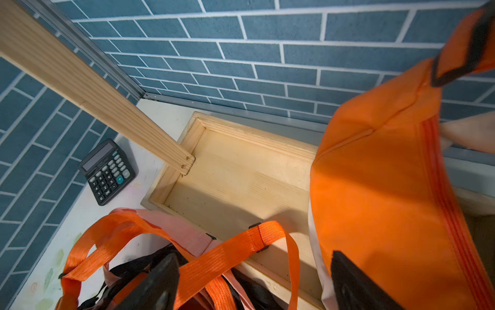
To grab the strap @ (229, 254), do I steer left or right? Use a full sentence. To reach the strap @ (229, 254), the hand has to go left.
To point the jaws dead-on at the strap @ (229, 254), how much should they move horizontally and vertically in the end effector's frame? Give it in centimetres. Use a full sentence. To center the strap @ (229, 254) on the tool axis, the gripper moves 3.3 cm to the left and 15.5 cm down.
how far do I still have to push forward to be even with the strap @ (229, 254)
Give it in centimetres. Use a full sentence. Only counting the approach direction, the strap @ (229, 254) is forward of the fingertip plane by 11.9 cm.
